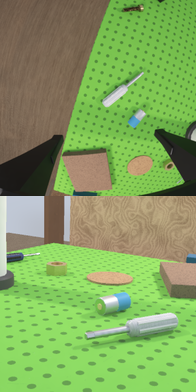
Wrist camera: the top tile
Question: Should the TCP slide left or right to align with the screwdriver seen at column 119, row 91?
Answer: right

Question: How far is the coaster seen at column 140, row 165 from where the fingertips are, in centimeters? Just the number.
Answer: 35.4

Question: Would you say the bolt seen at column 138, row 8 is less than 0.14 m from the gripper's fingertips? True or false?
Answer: False.

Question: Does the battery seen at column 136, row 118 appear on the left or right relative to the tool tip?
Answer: right

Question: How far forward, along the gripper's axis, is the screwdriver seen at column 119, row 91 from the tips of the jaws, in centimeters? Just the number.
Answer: 21.2

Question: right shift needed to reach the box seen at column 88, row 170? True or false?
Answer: False.

